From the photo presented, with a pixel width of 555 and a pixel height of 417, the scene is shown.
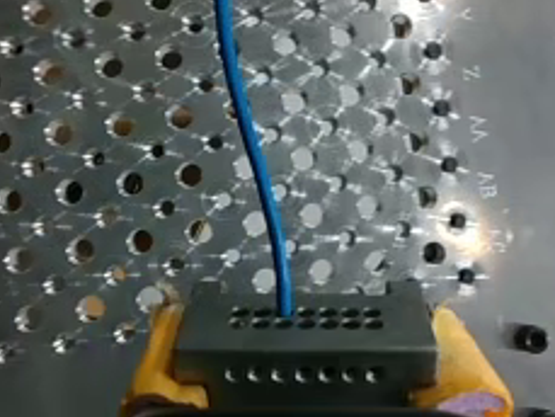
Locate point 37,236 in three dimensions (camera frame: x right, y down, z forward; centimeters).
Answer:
(-8.0, 0.9, 24.6)

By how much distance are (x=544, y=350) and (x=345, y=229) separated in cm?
8.2

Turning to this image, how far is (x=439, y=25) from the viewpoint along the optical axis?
0.839 ft

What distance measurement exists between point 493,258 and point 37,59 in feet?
0.558

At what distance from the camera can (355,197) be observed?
25.3 centimetres

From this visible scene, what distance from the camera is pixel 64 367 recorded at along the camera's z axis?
0.808ft

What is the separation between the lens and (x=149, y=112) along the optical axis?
24.9cm

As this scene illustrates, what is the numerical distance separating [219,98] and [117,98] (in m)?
0.034

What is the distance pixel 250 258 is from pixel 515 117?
10.5 centimetres

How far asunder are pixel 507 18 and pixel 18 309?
0.196 m

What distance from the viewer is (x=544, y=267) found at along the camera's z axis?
10.13 inches

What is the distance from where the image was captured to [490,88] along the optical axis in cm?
25.7

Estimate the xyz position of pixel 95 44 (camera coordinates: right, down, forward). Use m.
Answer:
(-0.061, -0.055, 0.248)

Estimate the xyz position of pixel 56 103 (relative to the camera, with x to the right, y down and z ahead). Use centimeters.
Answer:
(-7.4, -3.5, 24.7)

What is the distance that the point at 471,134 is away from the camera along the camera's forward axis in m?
0.256

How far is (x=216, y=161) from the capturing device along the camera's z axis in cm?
25.0

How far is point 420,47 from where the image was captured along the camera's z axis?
0.255 meters
